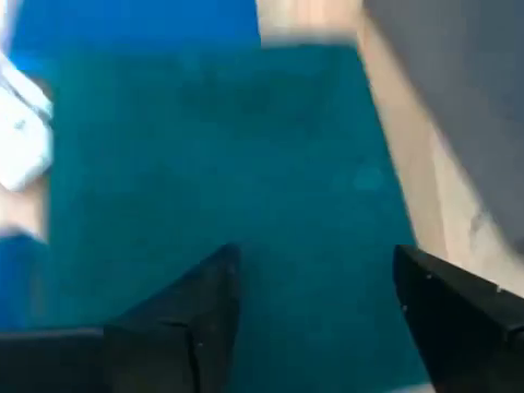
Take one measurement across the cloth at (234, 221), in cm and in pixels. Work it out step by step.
Real span ≈ 10.7 cm
Opposite edges: (51, 228), (407, 216)
Apparent span = √((407 - 51)² + (228 - 216)²) = 356 px
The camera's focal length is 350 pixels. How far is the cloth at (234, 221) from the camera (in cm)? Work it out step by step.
Distance = focal length · real span / apparent span = 350 · 10.7 / 356 = 10.5 cm
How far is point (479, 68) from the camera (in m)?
0.17
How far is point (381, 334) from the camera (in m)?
0.10
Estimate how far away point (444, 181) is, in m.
0.15
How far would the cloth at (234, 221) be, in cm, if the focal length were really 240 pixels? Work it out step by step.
Distance = focal length · real span / apparent span = 240 · 10.7 / 356 = 7.2 cm
